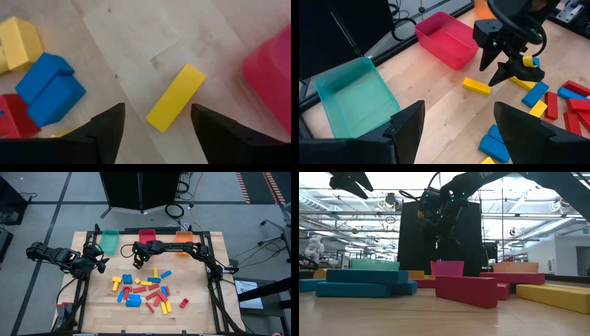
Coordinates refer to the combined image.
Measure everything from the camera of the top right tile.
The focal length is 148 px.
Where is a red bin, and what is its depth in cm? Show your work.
Location: (446, 39)
Edges: (423, 20), (473, 57)
Span in the image = sqrt((473 - 423)**2 + (57 - 20)**2) = 62 px
Actual span ~ 19.4 cm
Distance from the camera = focal length * actual span / span in the image = 148 * 19.4 / 62 = 46.3 cm
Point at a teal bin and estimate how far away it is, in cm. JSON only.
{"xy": [353, 100], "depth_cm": 37.2}
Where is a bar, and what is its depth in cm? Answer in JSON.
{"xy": [477, 85], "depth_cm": 39.9}
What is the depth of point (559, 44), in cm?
53.6
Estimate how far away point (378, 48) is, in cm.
155.8
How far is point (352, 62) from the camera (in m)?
0.358
